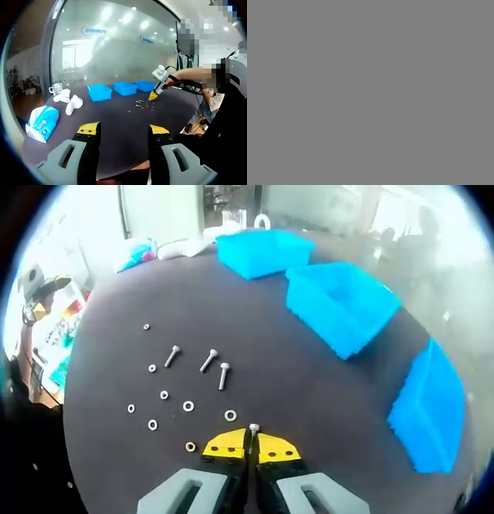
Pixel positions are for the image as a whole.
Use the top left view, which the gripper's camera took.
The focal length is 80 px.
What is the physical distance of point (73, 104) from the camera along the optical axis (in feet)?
1.040

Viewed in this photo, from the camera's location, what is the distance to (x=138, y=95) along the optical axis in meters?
0.564

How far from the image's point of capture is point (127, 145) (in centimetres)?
18.2

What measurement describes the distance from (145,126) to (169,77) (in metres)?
0.284

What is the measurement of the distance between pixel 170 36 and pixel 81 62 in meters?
1.440

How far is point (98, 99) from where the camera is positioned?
16.79 inches

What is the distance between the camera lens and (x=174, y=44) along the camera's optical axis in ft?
3.783

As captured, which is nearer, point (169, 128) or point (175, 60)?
point (169, 128)

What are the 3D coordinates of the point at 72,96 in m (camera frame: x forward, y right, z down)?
(0.466, -0.356, 0.043)

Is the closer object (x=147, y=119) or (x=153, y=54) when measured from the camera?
(x=147, y=119)

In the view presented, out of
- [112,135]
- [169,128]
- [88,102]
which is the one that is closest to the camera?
[112,135]

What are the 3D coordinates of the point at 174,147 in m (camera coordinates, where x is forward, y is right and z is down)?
(0.052, 0.046, 0.054)

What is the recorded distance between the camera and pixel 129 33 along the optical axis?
72.8 centimetres

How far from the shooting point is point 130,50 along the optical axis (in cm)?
79.7

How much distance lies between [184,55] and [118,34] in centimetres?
90.3

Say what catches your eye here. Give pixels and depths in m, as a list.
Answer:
- dark round table (123, 120): 0.293 m

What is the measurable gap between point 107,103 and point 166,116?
0.980 ft

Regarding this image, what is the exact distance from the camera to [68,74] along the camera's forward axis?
58.5 centimetres
